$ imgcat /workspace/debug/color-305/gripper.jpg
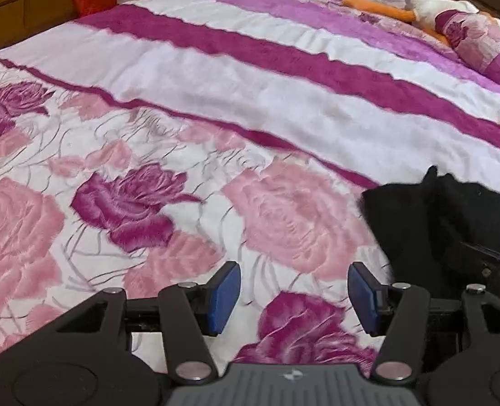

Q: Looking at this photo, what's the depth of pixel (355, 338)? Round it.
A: Pixel (355, 338) sits about 19cm away.
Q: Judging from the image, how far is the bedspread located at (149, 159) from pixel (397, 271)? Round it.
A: Somewhere around 22cm.
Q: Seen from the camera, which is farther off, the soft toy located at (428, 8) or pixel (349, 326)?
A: The soft toy located at (428, 8) is further away.
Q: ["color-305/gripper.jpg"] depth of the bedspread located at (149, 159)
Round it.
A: Depth: 28cm.
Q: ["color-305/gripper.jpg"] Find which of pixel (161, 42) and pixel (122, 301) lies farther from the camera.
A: Pixel (161, 42) is more distant.
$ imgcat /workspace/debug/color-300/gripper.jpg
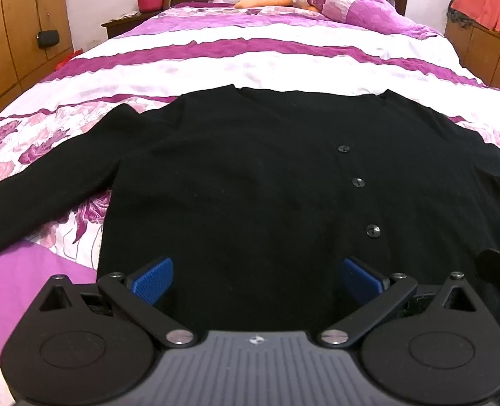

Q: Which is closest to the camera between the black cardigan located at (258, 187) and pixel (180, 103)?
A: Going with the black cardigan located at (258, 187).
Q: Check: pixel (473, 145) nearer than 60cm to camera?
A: yes
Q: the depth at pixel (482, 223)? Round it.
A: I'd estimate 19cm.
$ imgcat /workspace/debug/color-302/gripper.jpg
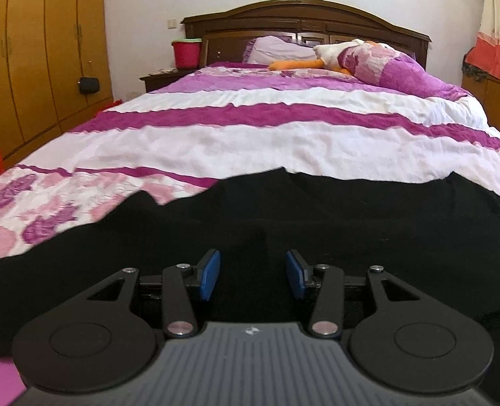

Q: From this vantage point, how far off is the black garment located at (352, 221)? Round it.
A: I'd estimate 21cm.
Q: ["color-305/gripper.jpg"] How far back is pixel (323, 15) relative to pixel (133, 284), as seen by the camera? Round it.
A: Approximately 80cm.
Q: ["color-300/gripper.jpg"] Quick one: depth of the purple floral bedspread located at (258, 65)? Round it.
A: 42cm.
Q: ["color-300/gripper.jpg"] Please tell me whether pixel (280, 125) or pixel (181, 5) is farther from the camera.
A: Pixel (181, 5) is farther.
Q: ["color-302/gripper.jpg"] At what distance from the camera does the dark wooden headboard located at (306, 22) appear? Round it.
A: Maybe 153cm.
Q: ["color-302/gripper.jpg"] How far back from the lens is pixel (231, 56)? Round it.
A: About 168cm from the camera.
